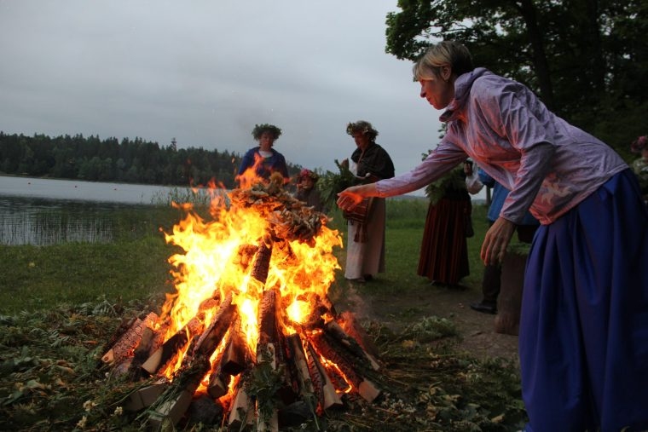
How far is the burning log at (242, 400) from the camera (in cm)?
275.2
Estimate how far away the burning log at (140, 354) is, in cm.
327.7
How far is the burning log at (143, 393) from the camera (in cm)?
285.4
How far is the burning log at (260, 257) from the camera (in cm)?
369.3
